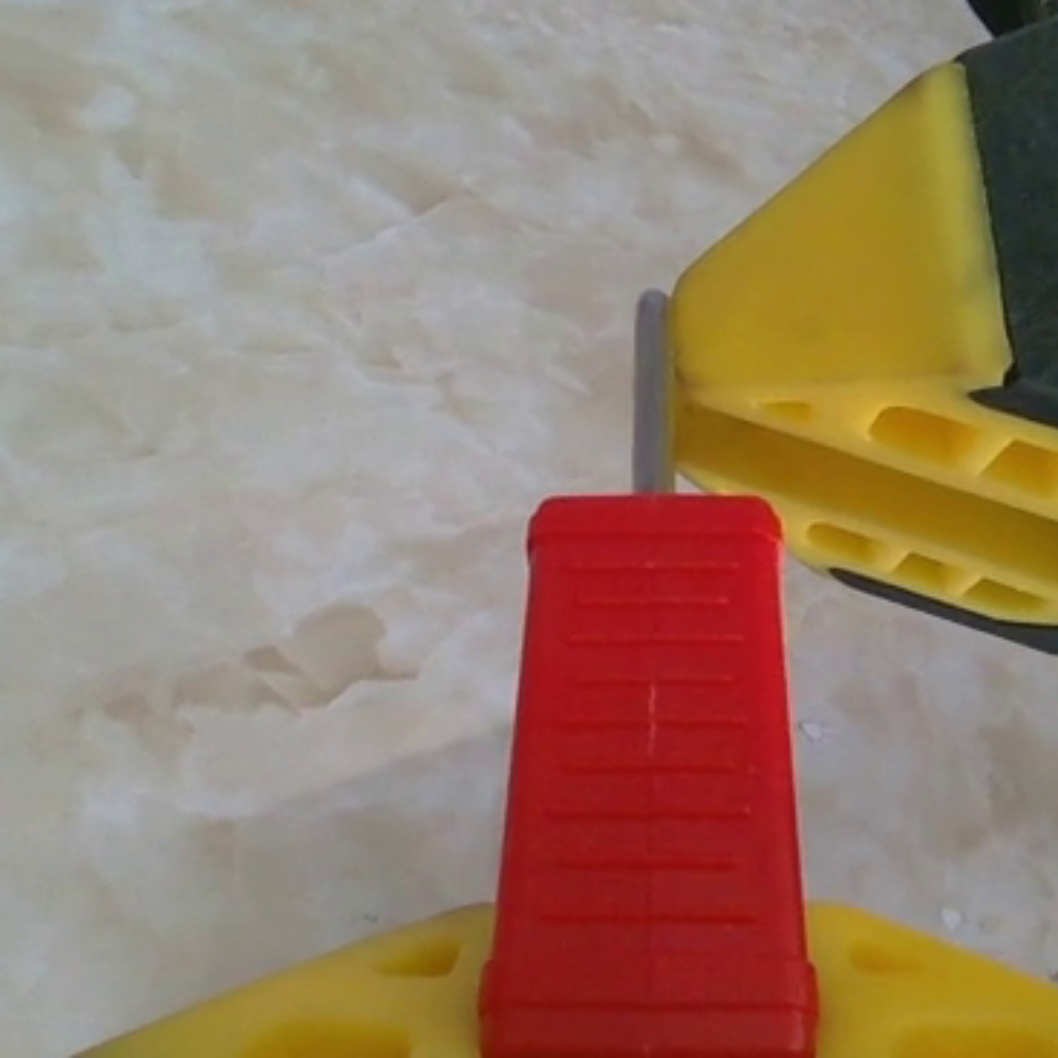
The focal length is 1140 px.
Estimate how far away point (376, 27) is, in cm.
45.8
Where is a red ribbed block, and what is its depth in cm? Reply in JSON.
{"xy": [647, 978], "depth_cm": 6.8}
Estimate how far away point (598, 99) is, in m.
0.505
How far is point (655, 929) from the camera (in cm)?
7.0
